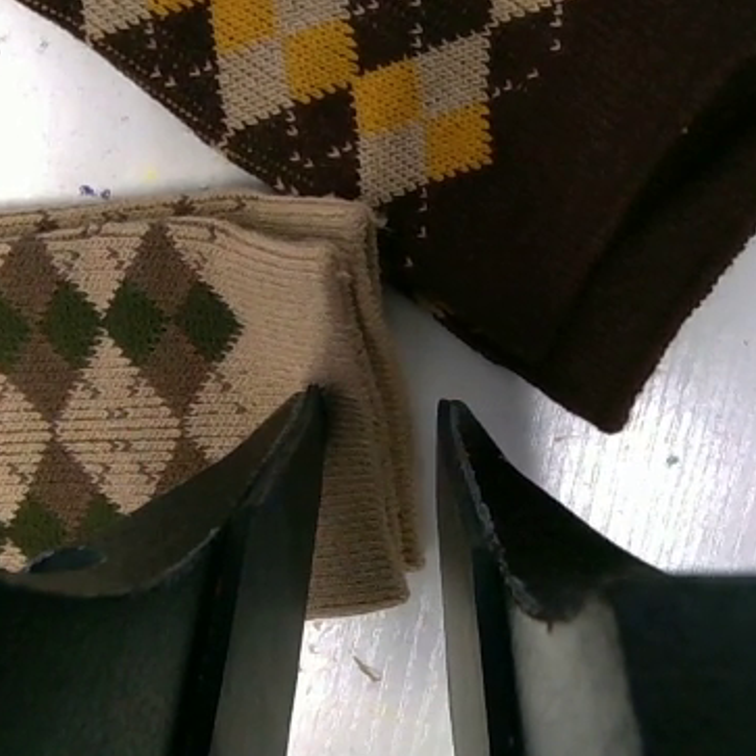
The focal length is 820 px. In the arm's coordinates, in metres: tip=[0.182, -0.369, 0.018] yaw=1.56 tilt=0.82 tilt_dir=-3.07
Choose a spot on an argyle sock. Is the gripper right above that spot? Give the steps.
Argyle sock: pixel (459, 21)
Where the gripper would land: (379, 414)
Gap right in the picture ≈ 0.014 m
Gap up in the picture ≈ 0.069 m
Picture right, in the arm's axes = (cos(yaw), sin(yaw)) = (cos(1.56), sin(1.56)) = (0.011, 1.000)
Picture up, in the arm's axes = (-sin(yaw), cos(yaw)) = (-1.000, 0.011)
Move = gap right * picture right + gap up * picture up = 0.014 * (0.011, 1.000) + 0.069 * (-1.000, 0.011) = (-0.069, 0.015) m
Goal = tip + move = (0.182, -0.369) + (-0.069, 0.015) = (0.113, -0.354) m
Distance to move = sqrt((-0.069)^2 + 0.015^2) = 0.071 m
Lined up (within 0.02 m)? 0.071 >= 0.02, so no
